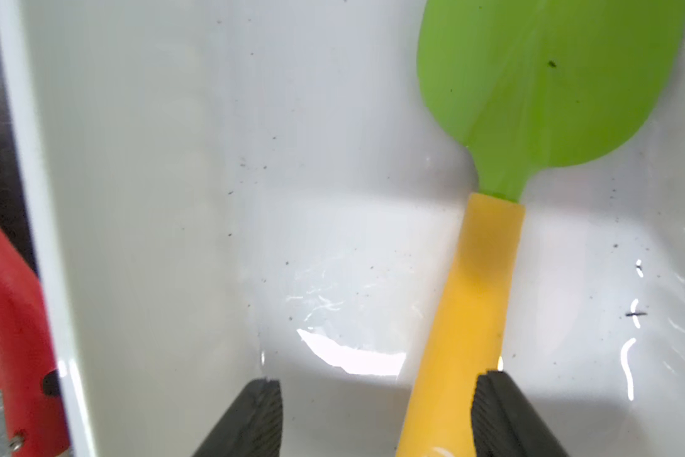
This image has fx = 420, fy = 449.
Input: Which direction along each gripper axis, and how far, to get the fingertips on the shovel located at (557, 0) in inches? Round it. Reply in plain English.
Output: That's 2 inches right, 3 inches up and 3 inches forward.
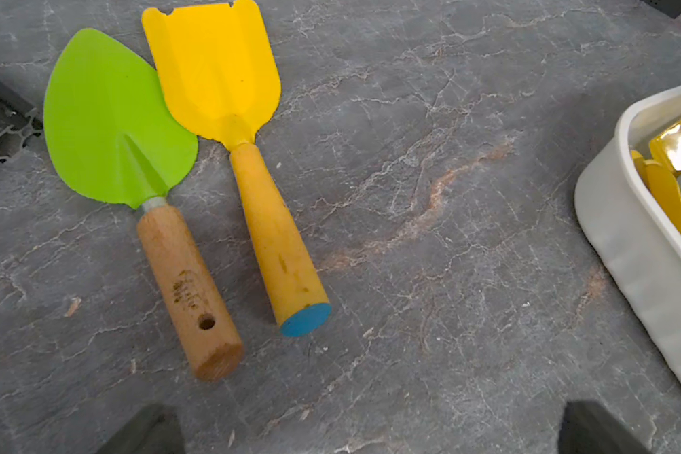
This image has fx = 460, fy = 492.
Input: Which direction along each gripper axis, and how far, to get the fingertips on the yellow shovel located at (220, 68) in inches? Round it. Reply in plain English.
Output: That's 4 inches left, 1 inch up and 9 inches forward.
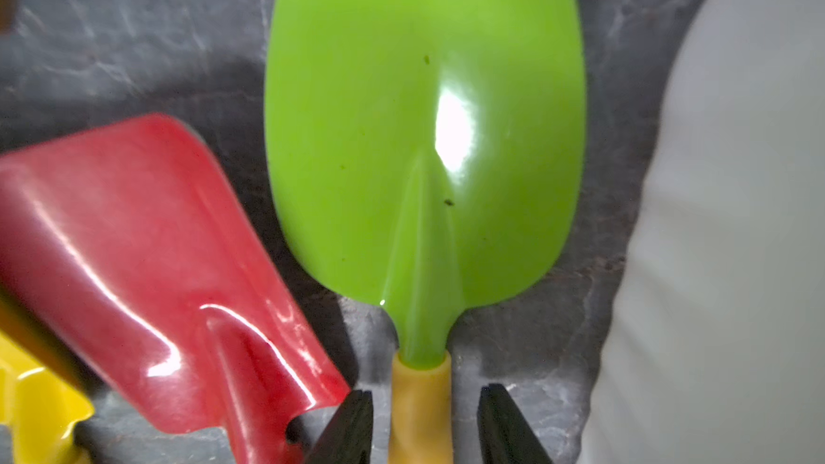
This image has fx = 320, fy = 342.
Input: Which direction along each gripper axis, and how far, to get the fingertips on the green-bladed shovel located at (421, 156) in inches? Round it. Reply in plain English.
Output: That's 0 inches left, 3 inches up and 0 inches forward.
